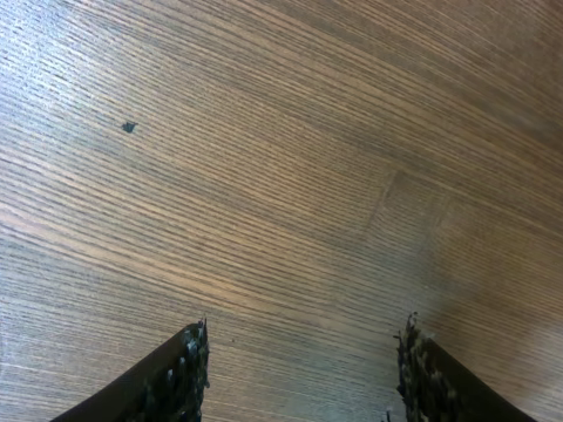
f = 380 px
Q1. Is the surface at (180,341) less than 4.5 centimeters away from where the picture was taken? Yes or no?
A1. No

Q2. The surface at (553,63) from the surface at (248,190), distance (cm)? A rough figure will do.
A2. Approximately 18 centimeters

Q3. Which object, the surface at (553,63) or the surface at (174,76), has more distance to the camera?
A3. The surface at (553,63)

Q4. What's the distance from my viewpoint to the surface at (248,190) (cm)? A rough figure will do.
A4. Approximately 19 centimeters

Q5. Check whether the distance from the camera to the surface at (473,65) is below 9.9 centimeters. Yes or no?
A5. No

